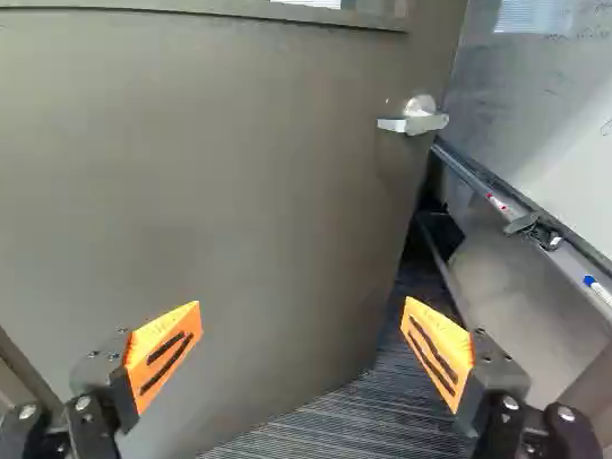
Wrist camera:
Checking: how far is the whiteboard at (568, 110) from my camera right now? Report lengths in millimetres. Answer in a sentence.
From the viewpoint of this photo, the whiteboard at (568, 110) is 827 mm away.
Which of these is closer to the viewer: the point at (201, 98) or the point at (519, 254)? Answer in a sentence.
Out of the point at (201, 98) and the point at (519, 254), closest to the camera is the point at (201, 98).
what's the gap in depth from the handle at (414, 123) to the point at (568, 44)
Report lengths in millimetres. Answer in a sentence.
Subtracting the depth of the handle at (414, 123) from that of the point at (568, 44) gives 290 mm.
